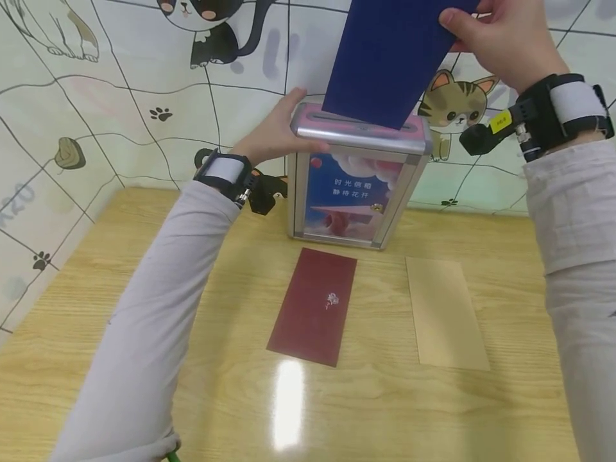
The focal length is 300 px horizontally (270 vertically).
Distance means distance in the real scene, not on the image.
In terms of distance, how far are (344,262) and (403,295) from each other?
0.403 ft

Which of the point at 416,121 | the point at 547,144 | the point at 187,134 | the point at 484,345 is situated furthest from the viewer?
the point at 187,134

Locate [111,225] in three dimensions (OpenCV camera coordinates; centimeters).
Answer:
(-38.5, -1.2, 60.9)

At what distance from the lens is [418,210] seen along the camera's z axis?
69.8cm

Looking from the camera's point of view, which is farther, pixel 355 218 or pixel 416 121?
pixel 355 218

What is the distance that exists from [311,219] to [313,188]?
0.272 ft

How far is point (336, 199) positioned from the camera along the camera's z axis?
49.8cm

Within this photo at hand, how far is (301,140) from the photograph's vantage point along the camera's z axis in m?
0.377

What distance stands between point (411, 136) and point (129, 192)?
0.594 m

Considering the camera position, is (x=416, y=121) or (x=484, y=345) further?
(x=484, y=345)

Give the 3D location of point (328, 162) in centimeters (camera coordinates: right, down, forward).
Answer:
(3.0, -11.0, 44.3)

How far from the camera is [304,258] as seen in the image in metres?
0.580

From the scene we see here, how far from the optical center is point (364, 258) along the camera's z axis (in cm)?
58.6

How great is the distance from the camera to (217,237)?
1.051ft

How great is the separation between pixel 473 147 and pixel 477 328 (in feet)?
1.179

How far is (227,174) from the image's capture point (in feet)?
1.101

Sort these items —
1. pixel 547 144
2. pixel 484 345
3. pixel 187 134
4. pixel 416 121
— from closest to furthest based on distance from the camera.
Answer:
pixel 547 144
pixel 416 121
pixel 484 345
pixel 187 134

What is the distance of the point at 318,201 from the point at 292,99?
7.02 inches

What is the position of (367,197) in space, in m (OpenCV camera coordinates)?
(0.096, -0.060, 0.484)

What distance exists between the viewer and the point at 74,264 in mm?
542

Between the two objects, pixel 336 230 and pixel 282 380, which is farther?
pixel 336 230

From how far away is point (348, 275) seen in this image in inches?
21.89

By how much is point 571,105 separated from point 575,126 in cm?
1.7
